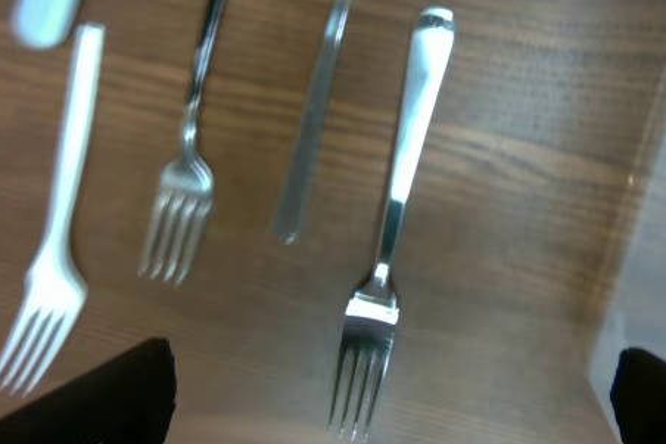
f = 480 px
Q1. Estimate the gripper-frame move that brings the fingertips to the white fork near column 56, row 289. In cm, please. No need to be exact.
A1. left 17, then down 7, then forward 12

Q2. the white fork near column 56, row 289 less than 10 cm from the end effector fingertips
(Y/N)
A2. N

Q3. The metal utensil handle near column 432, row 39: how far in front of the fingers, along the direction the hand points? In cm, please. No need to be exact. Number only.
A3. 14

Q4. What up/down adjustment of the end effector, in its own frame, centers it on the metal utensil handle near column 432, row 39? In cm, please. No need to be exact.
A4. up 4

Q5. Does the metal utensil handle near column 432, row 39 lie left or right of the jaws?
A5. right

